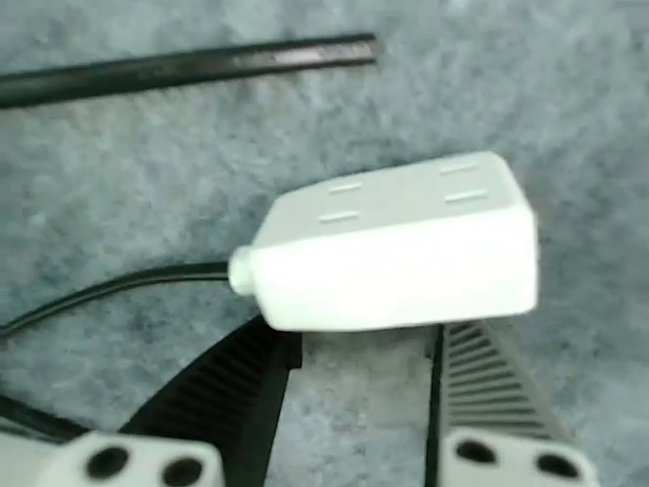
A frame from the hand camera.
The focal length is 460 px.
- point (86, 50) depth value (inches): 2.8
- estimated depth of point (370, 154) (inches): 3.2
- point (573, 235) depth (from camera) (inches): 3.7
- point (549, 29)–point (613, 380) distance (inches): 3.8
